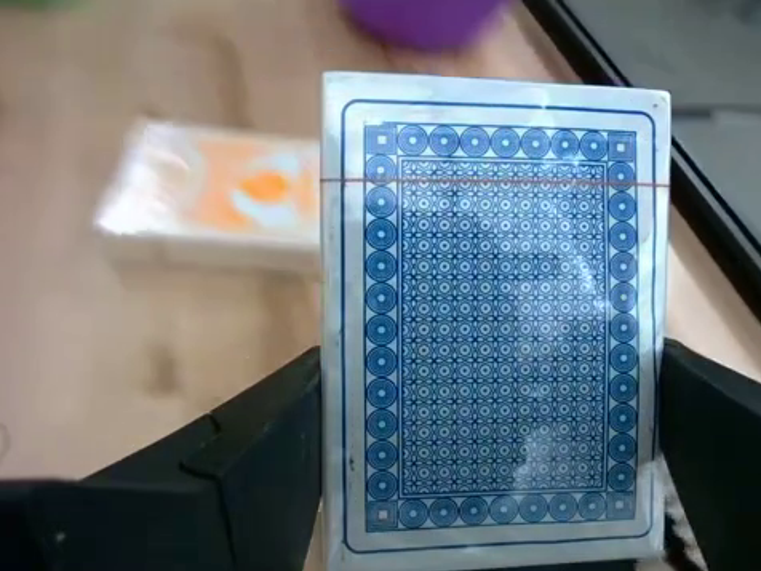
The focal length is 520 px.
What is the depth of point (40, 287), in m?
0.204
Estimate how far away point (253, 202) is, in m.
0.228
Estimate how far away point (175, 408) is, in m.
0.189
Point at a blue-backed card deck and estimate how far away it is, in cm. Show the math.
Pixel: (494, 176)
Endpoints: (325, 323), (662, 323)
Size in the image = 662 - 325 = 337 px
Actual size ≈ 6.3 cm
Distance = focal length × actual size / size in the image = 520 × 6.3 / 337 = 9.7 cm
